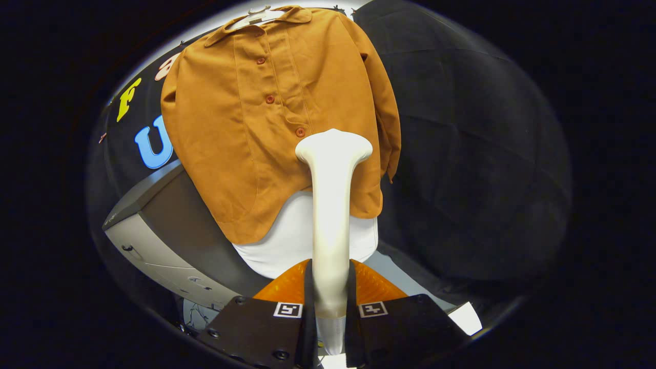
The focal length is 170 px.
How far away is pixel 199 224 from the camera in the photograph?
0.783ft

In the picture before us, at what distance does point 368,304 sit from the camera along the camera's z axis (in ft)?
0.215

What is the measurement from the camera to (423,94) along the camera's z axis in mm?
465

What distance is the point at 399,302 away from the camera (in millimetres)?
63

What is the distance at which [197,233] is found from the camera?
0.746 feet

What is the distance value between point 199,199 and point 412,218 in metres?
0.838

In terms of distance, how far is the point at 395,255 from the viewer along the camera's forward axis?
797mm

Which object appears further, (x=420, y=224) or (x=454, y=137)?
(x=420, y=224)

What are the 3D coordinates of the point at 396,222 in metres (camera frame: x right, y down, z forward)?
(0.368, 0.199, 0.885)

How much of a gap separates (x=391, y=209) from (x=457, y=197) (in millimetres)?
441

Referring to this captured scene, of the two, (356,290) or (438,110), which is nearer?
(356,290)

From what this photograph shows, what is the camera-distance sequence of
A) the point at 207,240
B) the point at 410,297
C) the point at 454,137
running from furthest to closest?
the point at 454,137, the point at 207,240, the point at 410,297

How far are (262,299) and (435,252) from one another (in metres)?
0.811

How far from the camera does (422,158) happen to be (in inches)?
24.04

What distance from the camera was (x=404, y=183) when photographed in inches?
29.95

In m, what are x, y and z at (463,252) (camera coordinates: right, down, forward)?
(0.540, 0.289, 0.482)

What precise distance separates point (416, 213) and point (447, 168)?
12.00 inches
